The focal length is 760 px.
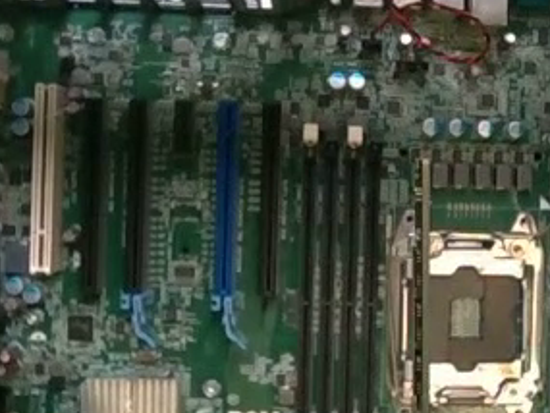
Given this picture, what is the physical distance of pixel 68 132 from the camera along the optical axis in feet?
1.208

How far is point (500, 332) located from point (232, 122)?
0.538 feet

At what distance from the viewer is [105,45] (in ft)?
1.208

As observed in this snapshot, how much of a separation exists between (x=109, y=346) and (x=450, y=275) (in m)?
0.165

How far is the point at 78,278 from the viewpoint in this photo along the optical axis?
372mm

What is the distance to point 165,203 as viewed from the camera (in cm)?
37.0

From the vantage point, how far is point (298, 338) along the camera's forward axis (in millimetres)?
367

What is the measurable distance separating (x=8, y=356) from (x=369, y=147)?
0.625 ft

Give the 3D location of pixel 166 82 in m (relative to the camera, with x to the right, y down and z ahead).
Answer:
(-0.050, -0.059, 0.368)

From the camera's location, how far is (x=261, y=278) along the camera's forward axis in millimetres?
367

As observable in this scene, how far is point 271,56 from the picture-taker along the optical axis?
14.38 inches

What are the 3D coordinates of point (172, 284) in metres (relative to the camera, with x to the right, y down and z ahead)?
(-0.047, 0.037, 0.371)

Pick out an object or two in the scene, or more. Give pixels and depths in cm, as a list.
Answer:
- board (234,280): 36.3 cm

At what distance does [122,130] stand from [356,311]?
14.0cm

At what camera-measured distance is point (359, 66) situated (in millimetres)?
363
